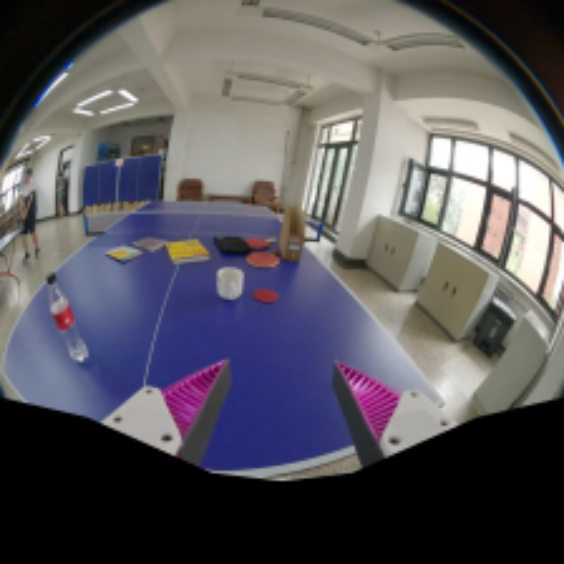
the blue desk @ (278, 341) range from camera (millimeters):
610
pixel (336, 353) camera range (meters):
0.60
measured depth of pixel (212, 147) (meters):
5.37
